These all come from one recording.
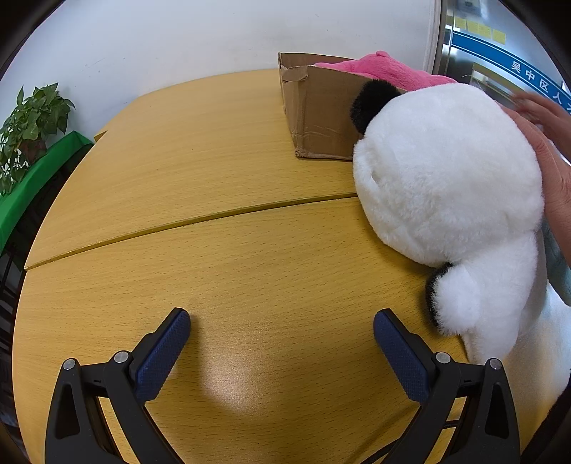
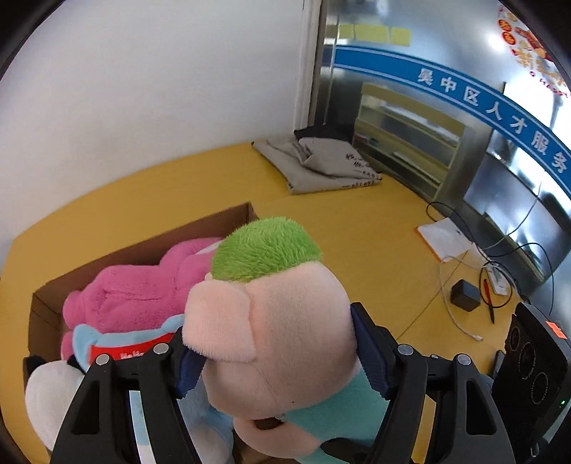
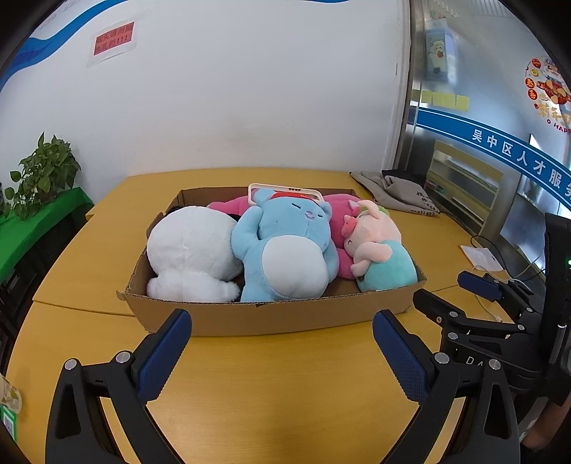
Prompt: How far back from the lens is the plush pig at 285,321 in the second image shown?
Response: Approximately 91 millimetres

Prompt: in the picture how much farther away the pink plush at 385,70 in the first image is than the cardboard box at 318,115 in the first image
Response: Approximately 64 millimetres

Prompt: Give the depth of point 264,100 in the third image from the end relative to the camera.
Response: Approximately 329 millimetres

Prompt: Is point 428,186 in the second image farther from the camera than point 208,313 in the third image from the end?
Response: Yes

